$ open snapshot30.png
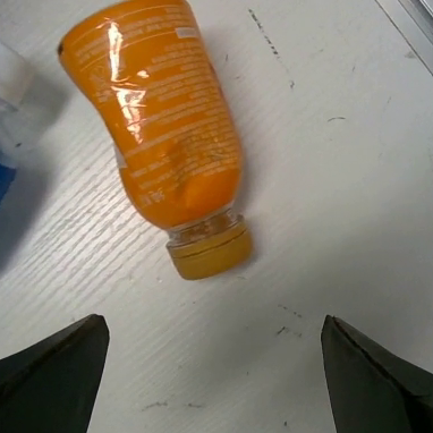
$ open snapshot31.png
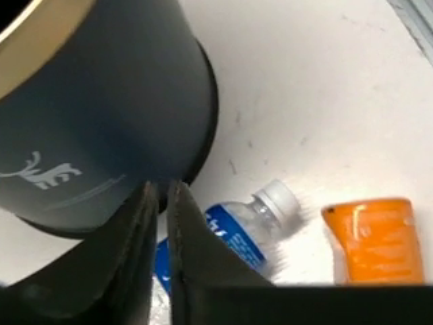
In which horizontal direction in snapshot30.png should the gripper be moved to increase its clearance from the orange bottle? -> right
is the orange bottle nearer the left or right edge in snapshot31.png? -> right
